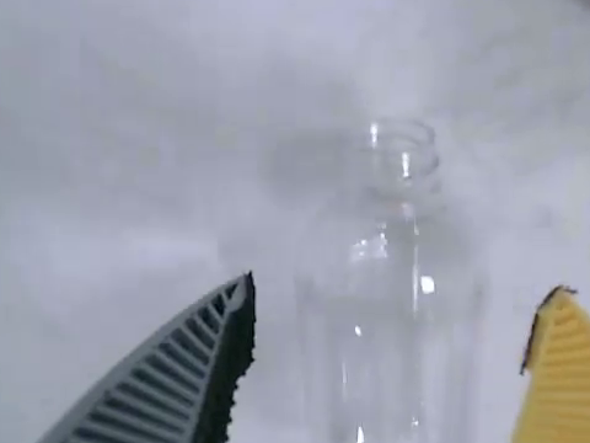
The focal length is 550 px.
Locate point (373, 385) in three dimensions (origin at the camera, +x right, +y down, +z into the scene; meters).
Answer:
(0.024, 0.050, 0.171)

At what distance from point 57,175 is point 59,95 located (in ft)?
0.066

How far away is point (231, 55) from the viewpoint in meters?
0.122

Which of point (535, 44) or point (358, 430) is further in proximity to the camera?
point (358, 430)

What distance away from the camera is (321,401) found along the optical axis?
0.175m

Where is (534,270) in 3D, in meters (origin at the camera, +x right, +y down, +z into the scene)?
(0.066, 0.013, 0.153)

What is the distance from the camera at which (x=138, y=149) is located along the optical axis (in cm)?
13.2

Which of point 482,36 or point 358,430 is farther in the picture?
point 358,430

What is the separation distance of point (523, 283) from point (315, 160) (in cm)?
7.0

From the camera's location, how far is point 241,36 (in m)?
0.120

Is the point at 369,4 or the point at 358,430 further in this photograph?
the point at 358,430

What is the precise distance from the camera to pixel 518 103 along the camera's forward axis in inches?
5.12

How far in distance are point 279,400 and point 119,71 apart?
0.109m

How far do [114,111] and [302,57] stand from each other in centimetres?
4.5

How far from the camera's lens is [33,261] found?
0.475ft

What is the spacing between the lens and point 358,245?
148 millimetres

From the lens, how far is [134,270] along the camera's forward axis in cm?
14.8

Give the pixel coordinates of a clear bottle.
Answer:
(396, 315)
